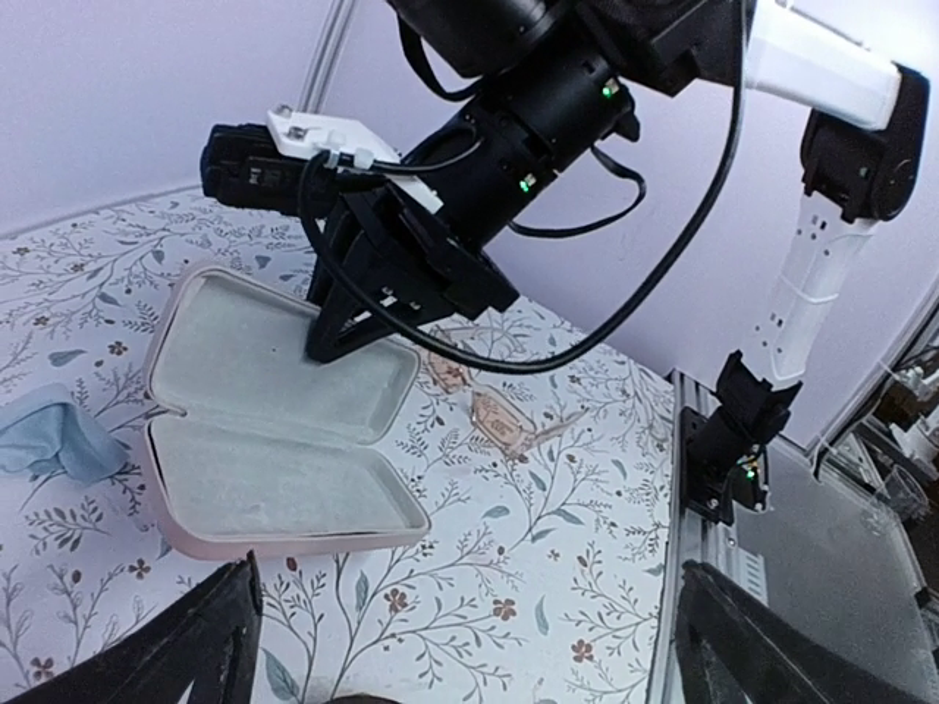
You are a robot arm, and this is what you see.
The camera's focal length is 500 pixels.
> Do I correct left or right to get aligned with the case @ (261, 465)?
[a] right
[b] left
b
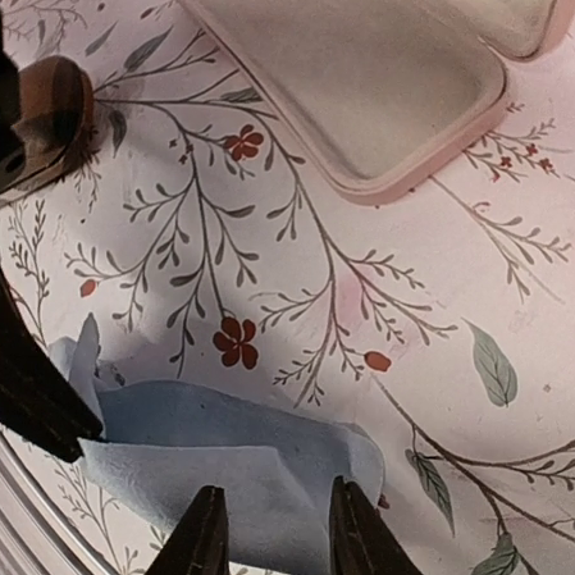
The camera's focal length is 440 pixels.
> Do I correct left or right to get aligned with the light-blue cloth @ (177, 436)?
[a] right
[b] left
b
